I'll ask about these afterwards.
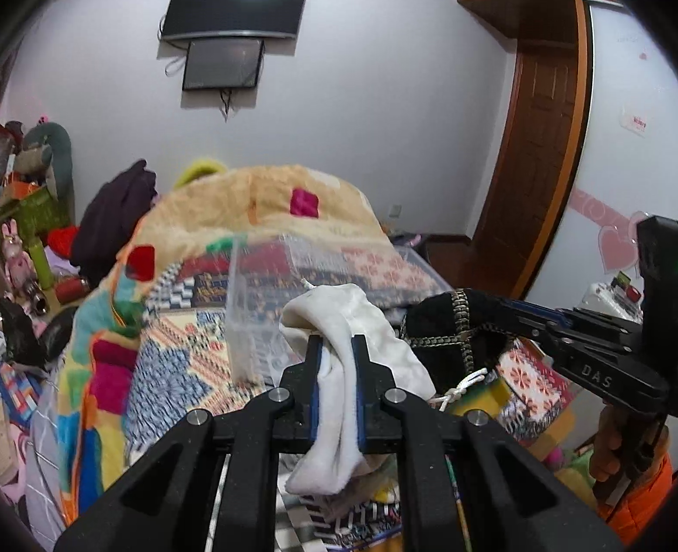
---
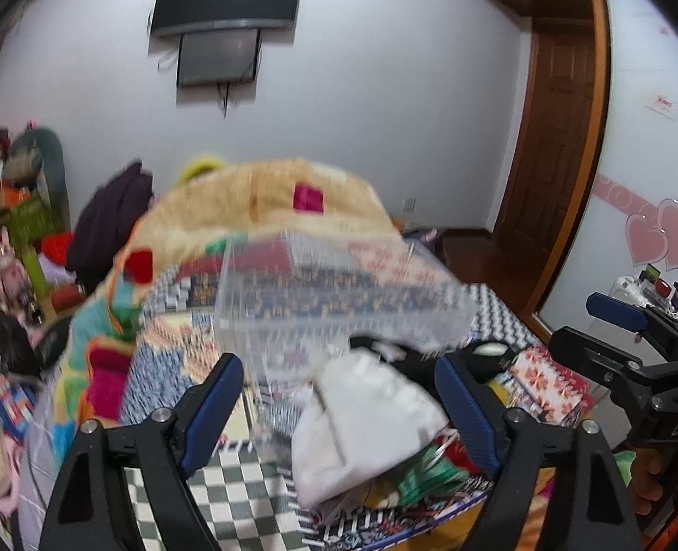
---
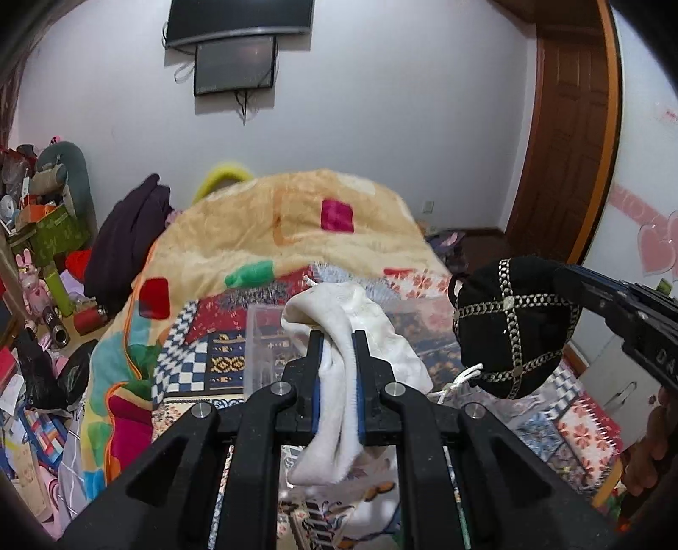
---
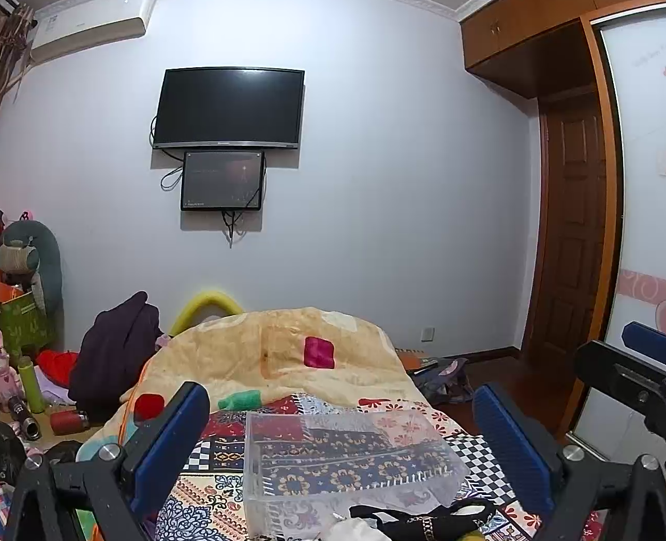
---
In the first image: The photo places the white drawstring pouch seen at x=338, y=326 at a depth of 0.12 m.
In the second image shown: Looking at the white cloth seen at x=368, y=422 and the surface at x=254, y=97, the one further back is the surface at x=254, y=97.
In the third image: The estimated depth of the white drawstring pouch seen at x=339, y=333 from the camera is 0.11 m.
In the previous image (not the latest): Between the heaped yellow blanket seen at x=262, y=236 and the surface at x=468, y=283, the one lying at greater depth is the heaped yellow blanket seen at x=262, y=236.
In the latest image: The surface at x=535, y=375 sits 1.87 m from the camera.
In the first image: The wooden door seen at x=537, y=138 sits 1.41 m from the camera.
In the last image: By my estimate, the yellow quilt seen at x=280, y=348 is 0.81 m from the camera.
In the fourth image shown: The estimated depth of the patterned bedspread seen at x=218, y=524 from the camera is 0.26 m.
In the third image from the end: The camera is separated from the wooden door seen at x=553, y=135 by 1.41 m.
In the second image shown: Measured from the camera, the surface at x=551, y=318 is 1.13 m away.
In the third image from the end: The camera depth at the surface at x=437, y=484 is 0.13 m.
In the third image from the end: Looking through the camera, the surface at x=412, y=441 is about 0.13 m away.
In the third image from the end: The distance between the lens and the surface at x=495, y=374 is 0.19 m.
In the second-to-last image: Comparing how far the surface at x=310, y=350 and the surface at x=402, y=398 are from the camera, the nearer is the surface at x=402, y=398.
